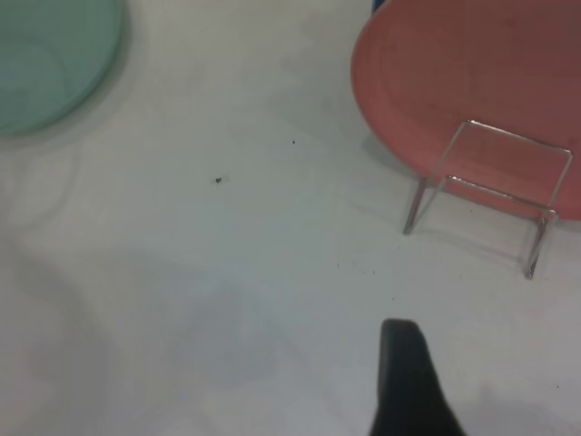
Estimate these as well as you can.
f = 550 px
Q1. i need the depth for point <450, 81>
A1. 12.8 in or so.

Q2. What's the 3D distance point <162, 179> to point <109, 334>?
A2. My estimate is 4.9 in.

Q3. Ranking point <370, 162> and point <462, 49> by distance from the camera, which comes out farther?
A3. It's point <370, 162>.

